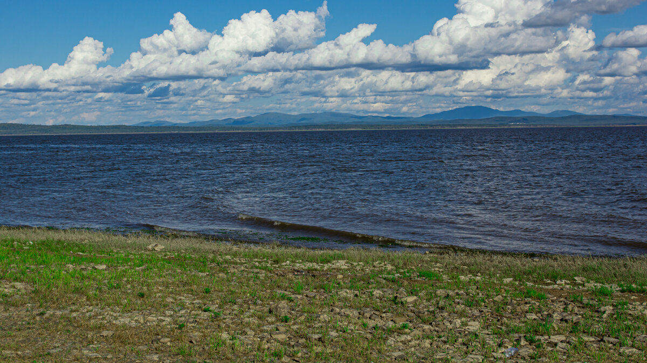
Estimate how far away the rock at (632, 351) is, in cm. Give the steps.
Endpoints: (619, 349), (642, 352)
True span ≈ 41.2 cm
Span in pixels = √((642 − 619)² + (352 − 349)²) = 23 px
Focal length ≈ 480 px
Distance from the camera = focal length × true span ÷ span in pixels = 480 × 41.2 ÷ 23 = 859.8 cm
